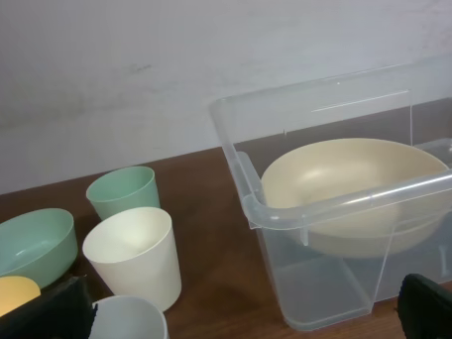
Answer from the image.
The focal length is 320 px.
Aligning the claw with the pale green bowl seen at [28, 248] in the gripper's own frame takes 28.8 centimeters to the left and 19.3 centimeters down.
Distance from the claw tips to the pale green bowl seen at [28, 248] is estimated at 43.5 centimeters.
